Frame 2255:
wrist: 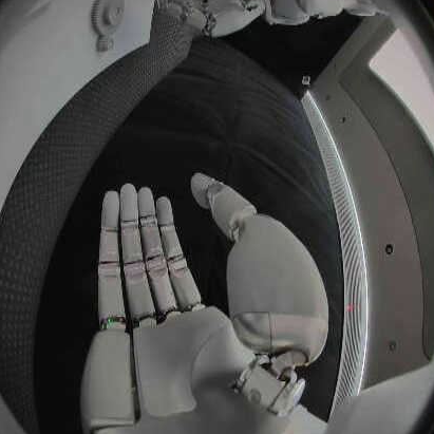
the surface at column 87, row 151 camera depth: 17.2 centimeters
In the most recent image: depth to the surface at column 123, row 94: 21.4 centimeters
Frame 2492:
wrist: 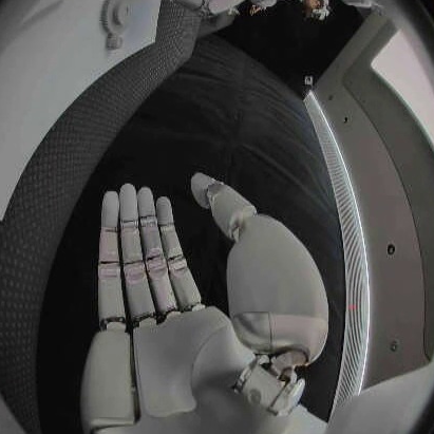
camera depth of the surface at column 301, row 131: 144.3 centimeters
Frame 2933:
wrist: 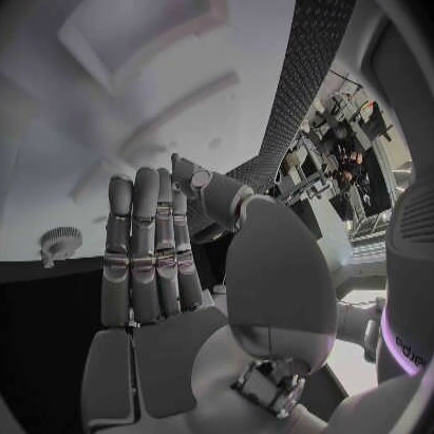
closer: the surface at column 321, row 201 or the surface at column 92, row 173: The surface at column 92, row 173
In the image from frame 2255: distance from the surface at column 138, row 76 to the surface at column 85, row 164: 20.4 centimeters
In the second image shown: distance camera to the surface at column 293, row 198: 96.1 centimeters
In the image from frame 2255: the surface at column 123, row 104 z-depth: 22.9 centimeters
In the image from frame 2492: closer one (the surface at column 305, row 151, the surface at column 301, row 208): The surface at column 301, row 208
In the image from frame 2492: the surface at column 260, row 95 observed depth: 129.0 centimeters
